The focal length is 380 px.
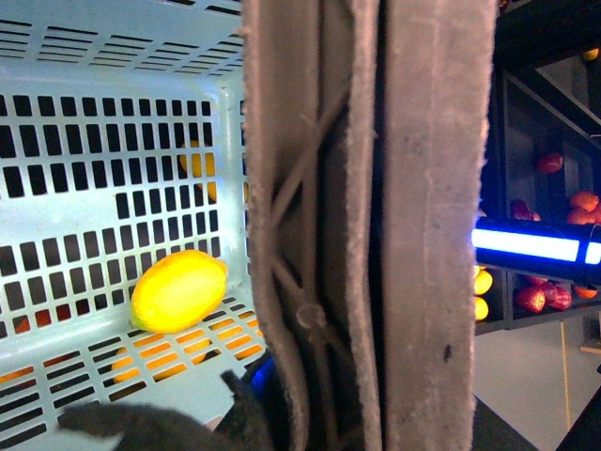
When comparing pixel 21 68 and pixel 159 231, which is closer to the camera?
pixel 21 68

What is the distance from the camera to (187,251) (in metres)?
0.323

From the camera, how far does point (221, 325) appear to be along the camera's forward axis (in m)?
0.317

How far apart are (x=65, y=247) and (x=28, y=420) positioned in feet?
0.388

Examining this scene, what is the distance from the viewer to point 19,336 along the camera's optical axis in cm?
27.9

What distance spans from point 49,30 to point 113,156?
0.112 meters

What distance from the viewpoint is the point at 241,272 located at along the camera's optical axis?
0.371 m

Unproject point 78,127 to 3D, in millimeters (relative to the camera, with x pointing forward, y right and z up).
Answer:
(262, -156, 73)

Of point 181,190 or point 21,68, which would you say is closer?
point 21,68

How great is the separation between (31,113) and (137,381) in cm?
19.3

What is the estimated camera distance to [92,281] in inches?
11.82

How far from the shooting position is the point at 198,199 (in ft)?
1.127

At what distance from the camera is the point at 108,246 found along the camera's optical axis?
0.302 meters

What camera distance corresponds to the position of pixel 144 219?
0.313 m

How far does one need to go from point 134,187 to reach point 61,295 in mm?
101

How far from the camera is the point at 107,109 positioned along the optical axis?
269 millimetres

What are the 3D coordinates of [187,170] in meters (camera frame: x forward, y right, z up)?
(0.328, -0.099, 0.053)

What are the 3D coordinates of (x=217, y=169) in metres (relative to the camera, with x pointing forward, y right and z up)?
(0.344, -0.076, 0.056)

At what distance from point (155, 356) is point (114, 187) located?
136 mm

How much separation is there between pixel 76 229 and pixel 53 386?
0.368 feet
